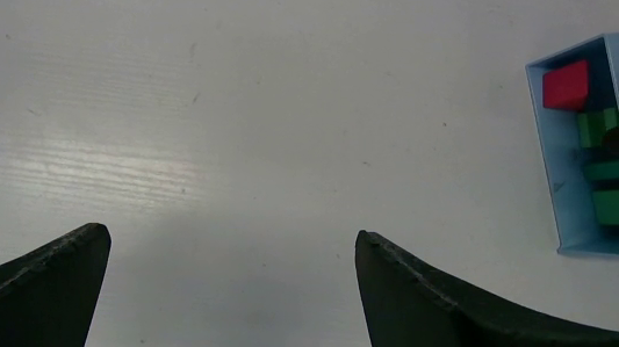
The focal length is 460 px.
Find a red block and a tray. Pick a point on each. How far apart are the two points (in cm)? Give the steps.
Red block: at (566, 85), depth ≈ 36.9 cm
Tray: at (570, 243), depth ≈ 39.0 cm
Gap across the image ≈ 13.3 cm
Depth gap = 39.0 − 36.9 = 2.1 cm
Distance = √(gap across the image² + depth gap²) = √(13.3² + 2.1²) = 13.5 cm
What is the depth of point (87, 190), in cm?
32.7
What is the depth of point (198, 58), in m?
0.34
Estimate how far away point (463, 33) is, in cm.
38.4
